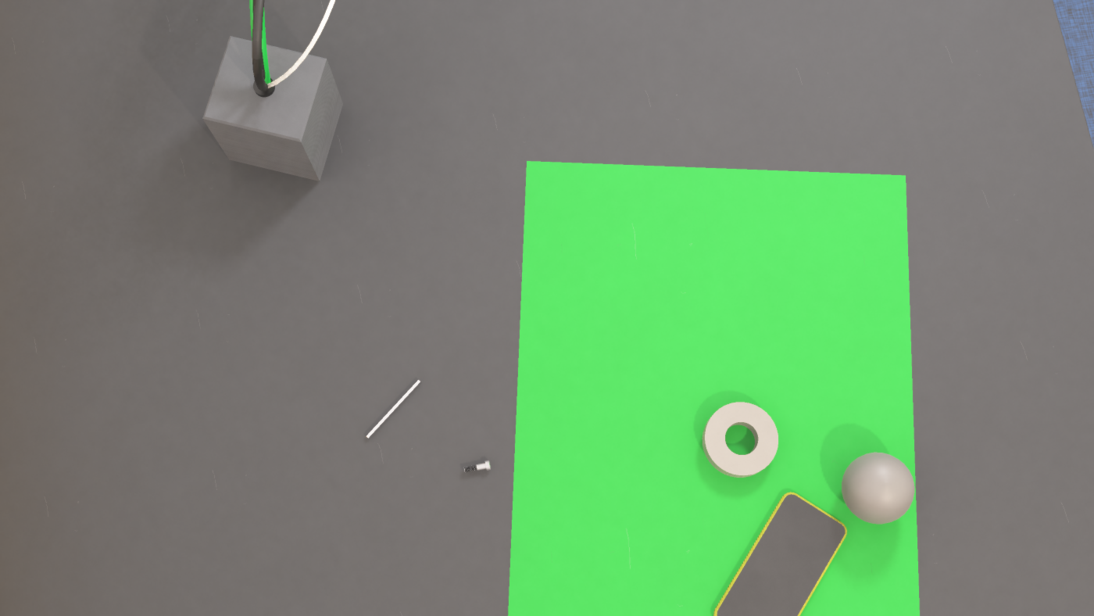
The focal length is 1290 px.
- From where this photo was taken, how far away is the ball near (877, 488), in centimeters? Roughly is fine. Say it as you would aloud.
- one hundred eighteen centimetres
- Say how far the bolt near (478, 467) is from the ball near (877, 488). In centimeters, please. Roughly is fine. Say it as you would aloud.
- thirty-seven centimetres
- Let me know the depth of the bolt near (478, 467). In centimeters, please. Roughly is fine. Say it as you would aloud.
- one hundred twenty-four centimetres
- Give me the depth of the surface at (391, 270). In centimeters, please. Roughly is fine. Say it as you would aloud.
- one hundred twenty-nine centimetres
